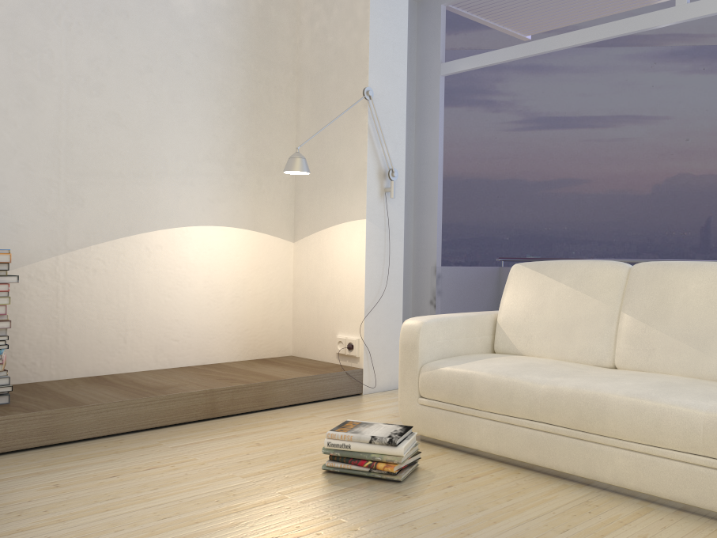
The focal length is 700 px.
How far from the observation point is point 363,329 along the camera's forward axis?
4347mm

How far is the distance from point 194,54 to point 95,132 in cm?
84

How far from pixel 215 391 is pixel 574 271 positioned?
1898 millimetres

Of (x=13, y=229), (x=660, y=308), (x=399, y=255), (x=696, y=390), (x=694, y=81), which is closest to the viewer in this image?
(x=696, y=390)

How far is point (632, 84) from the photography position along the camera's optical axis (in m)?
10.3

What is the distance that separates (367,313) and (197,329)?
3.49 ft

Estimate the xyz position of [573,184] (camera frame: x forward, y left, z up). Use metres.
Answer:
(10.39, -3.17, 1.24)

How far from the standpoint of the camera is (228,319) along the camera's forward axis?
4490 millimetres

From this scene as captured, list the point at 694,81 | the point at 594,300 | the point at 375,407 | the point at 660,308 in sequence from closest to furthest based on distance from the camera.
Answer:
the point at 660,308 < the point at 594,300 < the point at 375,407 < the point at 694,81

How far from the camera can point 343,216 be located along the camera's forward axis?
4.48 meters

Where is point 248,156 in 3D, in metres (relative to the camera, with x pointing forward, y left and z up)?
(4.57, 0.72, 0.74)

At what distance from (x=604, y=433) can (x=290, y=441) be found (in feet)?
4.53

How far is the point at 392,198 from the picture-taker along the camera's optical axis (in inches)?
174

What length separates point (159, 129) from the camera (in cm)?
412

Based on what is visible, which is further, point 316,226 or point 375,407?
point 316,226

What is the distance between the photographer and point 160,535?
212 centimetres

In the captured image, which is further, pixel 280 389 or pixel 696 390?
pixel 280 389

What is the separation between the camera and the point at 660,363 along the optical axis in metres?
3.00

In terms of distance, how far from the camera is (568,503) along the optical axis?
8.15 feet

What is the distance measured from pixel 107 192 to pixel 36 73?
2.33 feet

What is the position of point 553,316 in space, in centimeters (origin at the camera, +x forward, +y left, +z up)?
(340, -94, -23)

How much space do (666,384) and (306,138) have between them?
2.88m

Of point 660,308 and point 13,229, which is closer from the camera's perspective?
point 660,308
